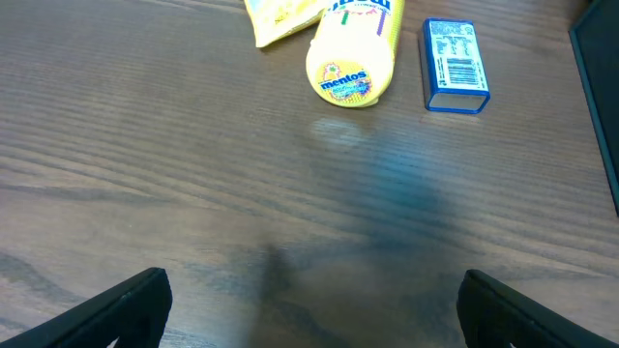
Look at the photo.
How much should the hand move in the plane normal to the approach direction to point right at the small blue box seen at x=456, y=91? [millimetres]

98 millimetres right / 30 millimetres up

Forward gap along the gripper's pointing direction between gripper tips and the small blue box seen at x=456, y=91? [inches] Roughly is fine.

approx. 6 inches

